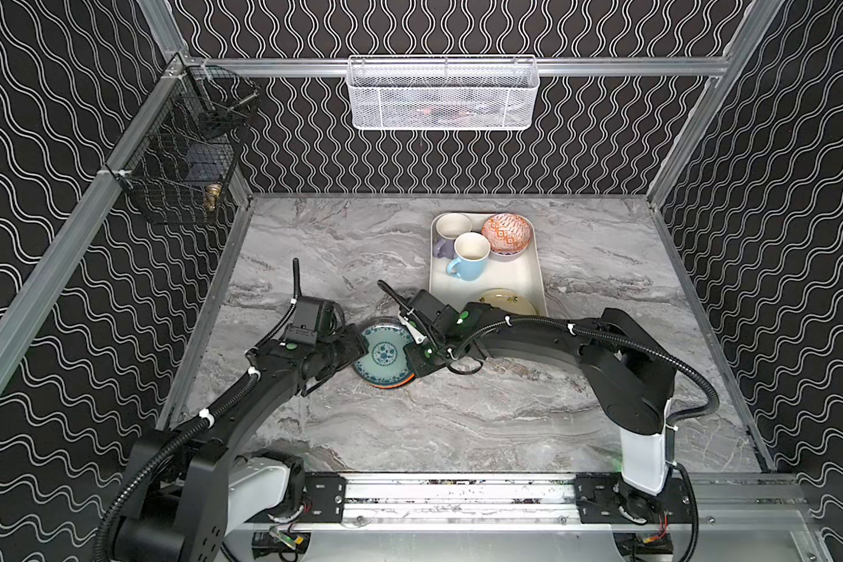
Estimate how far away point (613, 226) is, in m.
1.164
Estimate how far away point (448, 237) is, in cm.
102.3
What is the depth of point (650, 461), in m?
0.586
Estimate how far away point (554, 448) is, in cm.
81.9
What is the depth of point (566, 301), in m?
1.021
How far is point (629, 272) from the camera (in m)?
1.070
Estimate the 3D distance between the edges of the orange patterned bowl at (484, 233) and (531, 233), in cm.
11.4
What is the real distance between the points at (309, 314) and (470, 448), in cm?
40.2
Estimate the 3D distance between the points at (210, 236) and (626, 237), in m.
1.084
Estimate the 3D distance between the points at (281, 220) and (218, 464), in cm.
82.6
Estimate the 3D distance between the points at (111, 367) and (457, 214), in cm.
75.8
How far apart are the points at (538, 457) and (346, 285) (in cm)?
55.4
